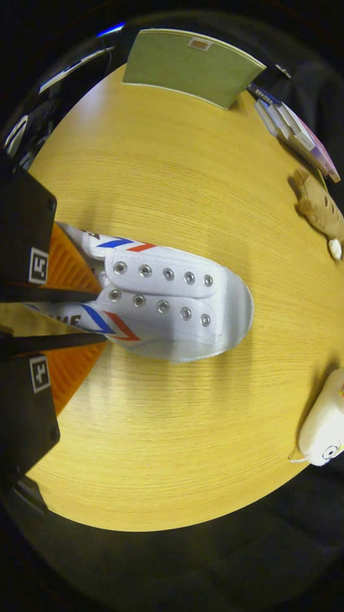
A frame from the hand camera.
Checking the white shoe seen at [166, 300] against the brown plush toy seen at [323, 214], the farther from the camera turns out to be the brown plush toy.
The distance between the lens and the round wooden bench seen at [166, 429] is 6.9 inches.
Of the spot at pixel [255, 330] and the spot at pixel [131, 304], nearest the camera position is the spot at pixel [131, 304].
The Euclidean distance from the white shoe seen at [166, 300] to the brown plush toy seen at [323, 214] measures 15.3 inches.
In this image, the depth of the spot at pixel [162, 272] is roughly 5.7 inches.
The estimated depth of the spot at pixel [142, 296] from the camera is 5.5 inches.
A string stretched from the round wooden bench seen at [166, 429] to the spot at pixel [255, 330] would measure 6.1 inches.
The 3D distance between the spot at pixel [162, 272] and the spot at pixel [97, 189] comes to 5.6 inches.
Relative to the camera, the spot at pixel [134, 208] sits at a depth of 7.8 inches.
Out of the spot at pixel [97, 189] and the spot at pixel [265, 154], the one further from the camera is the spot at pixel [265, 154].
